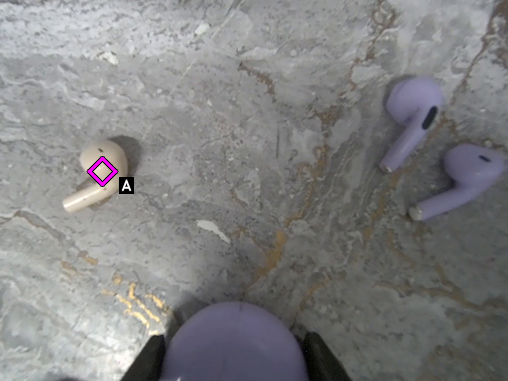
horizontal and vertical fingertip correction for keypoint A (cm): left: 5.0, up: 5.4
